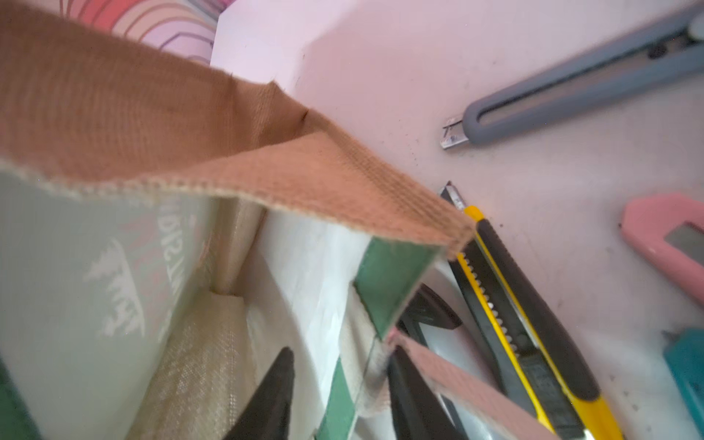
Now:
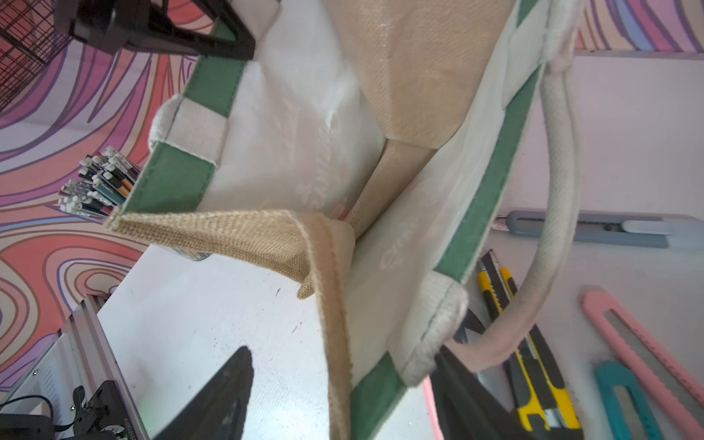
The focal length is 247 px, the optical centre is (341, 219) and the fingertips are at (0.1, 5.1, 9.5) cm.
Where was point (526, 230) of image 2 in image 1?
[496, 127]
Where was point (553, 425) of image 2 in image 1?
out of view
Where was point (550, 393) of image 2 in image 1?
[569, 411]
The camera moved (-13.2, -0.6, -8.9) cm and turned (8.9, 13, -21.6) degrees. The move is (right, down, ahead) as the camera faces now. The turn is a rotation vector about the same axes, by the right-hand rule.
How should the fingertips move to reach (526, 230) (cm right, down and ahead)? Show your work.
Same point in image 1: (496, 127)
Lens distortion: small
Without the rotation = (496, 127) rotated by (-8.9, -13, 21.6) degrees = (437, 220)
Disparity in x = 437 - 526 = -89 px
Pixels from centre = 437 - 341 = 96 px
Depth = (focal length * move right - pixels from centre * move ahead) / disparity = (247 * (-13.2) - 96 * (-8.9)) / (-89) = (-3260.4 - (-854.4)) / (-89) = -2406 / (-89) = 27.0 cm
Right of the camera = (x - centre x) * depth / focal length = (526 - 341) * 27.0 / 247 = 20.2 cm
Down from the camera = (y - centre y) * depth / focal length = (230 - 219) * 27.0 / 247 = 1.2 cm
Offset = (right, down, depth) - fingertips = (20.2, 1.2, 27.0) - (0.1, 5.1, 9.5) = (20.1, -3.9, 17.5) cm
Would the fingertips close on that exact spot? no
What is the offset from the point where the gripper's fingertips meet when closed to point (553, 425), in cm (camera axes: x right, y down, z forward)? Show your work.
Same point in image 1: out of view, so can't triangulate
Depth by eye ≈ 19.3 cm
Right of the camera ≈ 16.7 cm
Down from the camera ≈ 15.0 cm
Offset = (right, down, depth) - fingertips = (16.7, 15.0, 19.3) - (0.1, 5.1, 9.5) = (16.6, 9.9, 9.8) cm
Would the fingertips close on that exact spot? no
